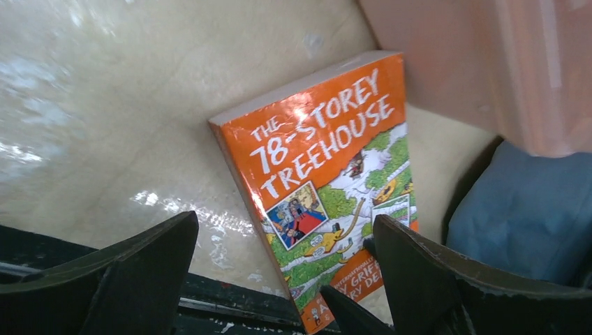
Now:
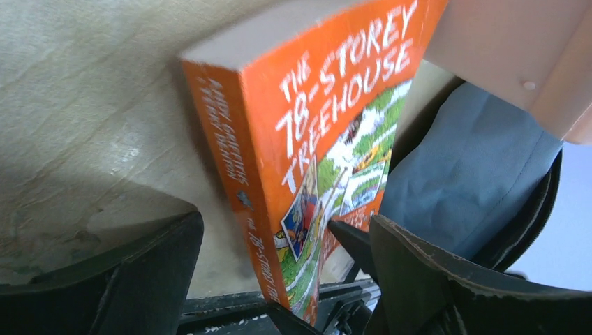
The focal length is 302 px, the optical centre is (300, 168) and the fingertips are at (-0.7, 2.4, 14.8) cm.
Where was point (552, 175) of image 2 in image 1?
out of view
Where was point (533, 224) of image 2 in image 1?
out of view
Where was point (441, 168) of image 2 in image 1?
[500, 200]
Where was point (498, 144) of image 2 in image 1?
[554, 173]
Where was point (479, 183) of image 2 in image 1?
[542, 212]
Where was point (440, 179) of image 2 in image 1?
[501, 211]
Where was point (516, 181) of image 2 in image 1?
[582, 206]
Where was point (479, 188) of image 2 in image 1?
[544, 216]
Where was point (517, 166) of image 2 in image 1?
[579, 193]
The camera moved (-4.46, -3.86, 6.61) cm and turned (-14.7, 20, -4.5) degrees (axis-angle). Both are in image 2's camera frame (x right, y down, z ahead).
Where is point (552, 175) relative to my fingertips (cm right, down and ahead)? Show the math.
Match in image 1: out of view, so can't triangulate
Estimated depth ≈ 24.4 cm
Right of the camera ≈ 20.7 cm
Down from the camera ≈ 0.6 cm
From the fingertips = (right, down, depth) − fingertips = (20.7, 0.6, 24.4) − (-0.7, 2.4, 14.8) = (21.4, -1.8, 9.6) cm
Between the fingers? no
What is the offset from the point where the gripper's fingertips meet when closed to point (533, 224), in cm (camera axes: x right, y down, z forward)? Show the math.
Match in image 1: out of view, so can't triangulate
Estimated depth ≈ 24.0 cm
Right of the camera ≈ 18.8 cm
Down from the camera ≈ 4.5 cm
From the fingertips = (right, down, depth) − fingertips = (18.8, 4.5, 24.0) − (-0.7, 2.4, 14.8) = (19.5, 2.1, 9.2) cm
Between the fingers? no
